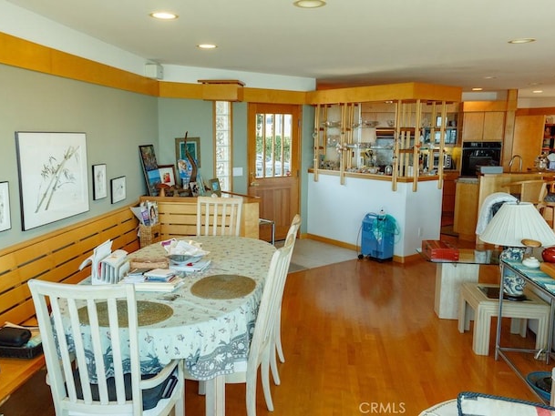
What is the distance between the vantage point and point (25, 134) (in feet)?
9.75

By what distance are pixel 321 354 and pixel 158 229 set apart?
2.31m

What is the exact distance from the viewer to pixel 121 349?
2032mm

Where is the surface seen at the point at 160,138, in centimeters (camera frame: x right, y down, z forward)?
(-145, -86, 576)

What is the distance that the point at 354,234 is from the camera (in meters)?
6.59

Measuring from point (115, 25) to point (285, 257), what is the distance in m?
2.28

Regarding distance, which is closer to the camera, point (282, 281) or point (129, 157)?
point (282, 281)

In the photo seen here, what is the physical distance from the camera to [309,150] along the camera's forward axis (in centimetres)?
709

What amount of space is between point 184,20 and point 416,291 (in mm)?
3514

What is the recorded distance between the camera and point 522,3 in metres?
2.70

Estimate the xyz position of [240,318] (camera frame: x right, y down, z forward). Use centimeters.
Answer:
(-18, 54, 226)

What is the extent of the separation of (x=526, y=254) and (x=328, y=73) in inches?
142

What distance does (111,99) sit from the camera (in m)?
4.29

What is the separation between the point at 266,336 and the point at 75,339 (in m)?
1.07

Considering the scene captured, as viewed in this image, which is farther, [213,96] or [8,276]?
[213,96]

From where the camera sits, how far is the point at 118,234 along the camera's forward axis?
14.5 feet

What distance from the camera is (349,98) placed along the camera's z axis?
6312mm

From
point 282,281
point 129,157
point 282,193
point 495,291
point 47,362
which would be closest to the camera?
point 47,362

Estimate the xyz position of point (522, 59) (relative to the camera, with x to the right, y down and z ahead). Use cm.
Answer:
(258, -156, 484)

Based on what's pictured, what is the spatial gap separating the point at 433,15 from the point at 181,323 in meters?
2.45

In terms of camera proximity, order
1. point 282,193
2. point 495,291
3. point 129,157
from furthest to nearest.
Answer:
point 282,193, point 129,157, point 495,291

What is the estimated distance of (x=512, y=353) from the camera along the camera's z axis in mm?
3519

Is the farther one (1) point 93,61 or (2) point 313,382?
(1) point 93,61
